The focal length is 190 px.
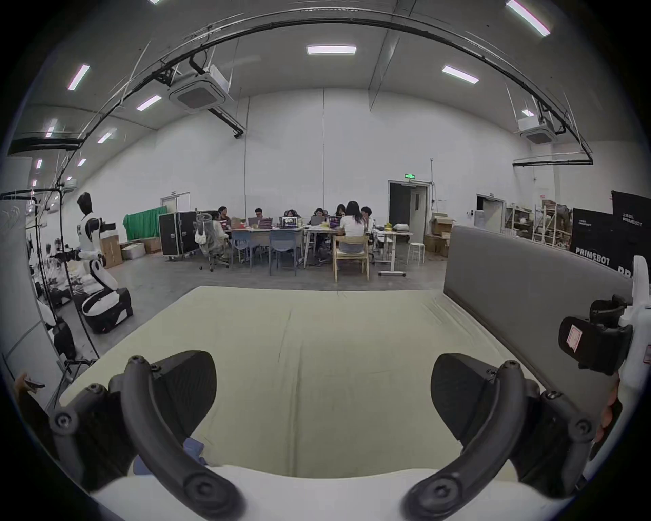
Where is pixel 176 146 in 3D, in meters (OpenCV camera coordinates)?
(-5.880, -4.524, 5.153)

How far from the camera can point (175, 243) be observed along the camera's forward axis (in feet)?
13.098

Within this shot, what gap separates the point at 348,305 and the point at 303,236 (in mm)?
3102

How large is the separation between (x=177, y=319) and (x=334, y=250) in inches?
95.94

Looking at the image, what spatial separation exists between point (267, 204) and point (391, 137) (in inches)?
180.31

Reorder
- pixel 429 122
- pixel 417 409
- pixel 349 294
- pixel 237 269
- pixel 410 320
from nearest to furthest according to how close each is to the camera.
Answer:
pixel 417 409 → pixel 410 320 → pixel 349 294 → pixel 237 269 → pixel 429 122

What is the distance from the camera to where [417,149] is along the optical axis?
523.9 centimetres

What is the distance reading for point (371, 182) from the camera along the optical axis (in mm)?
5580

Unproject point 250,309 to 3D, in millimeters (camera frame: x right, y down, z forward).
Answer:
(-454, 290, 1088)

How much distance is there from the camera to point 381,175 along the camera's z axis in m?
5.516

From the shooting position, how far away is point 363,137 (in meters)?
5.217

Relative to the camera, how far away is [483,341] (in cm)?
67.7

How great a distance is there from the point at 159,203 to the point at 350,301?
8.691m

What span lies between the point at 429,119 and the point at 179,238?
869.7cm

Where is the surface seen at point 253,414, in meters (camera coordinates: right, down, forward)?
(-0.217, 0.460, 0.431)

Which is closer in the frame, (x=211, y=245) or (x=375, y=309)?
(x=375, y=309)

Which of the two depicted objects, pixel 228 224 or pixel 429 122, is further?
pixel 429 122

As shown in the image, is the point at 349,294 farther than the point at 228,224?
No

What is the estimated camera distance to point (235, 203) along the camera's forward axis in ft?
18.934

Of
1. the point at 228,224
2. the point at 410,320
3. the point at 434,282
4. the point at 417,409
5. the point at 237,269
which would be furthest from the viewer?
the point at 228,224

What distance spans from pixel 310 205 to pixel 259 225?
2.230 metres

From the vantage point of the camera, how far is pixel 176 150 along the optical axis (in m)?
5.200

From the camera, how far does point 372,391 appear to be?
1.757 feet
